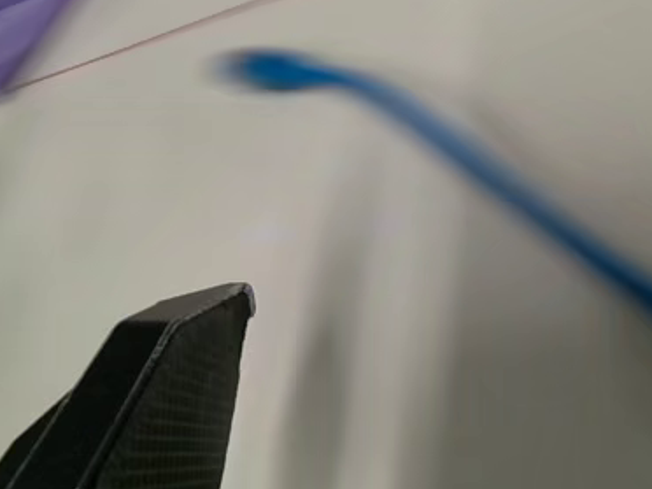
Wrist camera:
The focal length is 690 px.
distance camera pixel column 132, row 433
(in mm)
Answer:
67
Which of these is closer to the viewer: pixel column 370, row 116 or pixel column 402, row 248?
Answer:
pixel column 402, row 248
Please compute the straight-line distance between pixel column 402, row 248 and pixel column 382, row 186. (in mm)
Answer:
21
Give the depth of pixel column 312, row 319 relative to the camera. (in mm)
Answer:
166
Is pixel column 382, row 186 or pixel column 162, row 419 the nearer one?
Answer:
pixel column 162, row 419
